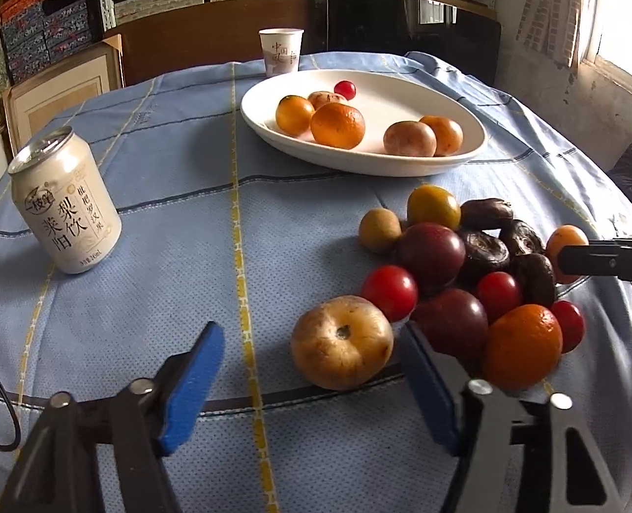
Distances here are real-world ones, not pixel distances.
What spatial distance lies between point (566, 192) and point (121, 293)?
405 mm

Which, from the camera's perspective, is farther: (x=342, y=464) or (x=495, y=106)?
(x=495, y=106)

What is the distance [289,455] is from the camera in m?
0.110

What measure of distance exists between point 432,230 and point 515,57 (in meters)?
1.716

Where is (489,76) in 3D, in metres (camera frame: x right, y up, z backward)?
(0.939, 0.956, -1.214)

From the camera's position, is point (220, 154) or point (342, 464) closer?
point (342, 464)

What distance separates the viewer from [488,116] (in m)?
0.351

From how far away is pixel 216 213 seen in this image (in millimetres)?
208

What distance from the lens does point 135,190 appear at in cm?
22.6

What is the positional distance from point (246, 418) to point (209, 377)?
4.4cm

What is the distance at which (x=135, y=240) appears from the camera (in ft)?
0.620

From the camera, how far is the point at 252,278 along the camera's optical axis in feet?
0.566

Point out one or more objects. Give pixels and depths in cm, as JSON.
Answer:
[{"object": "paper cup", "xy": [280, 50], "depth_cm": 39.1}, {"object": "tan round fruit", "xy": [342, 342], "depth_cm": 12.0}, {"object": "white oval plate", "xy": [413, 89], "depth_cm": 34.5}, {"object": "white drink can", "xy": [66, 207], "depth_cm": 13.2}]

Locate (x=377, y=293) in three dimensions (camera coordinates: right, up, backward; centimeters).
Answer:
(2.9, -1.8, -14.1)

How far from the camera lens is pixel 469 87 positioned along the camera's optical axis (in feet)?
1.524

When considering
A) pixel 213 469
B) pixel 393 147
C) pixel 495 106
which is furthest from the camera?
pixel 495 106

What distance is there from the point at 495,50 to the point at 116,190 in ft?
5.764

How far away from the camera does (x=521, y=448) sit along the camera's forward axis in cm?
10.2
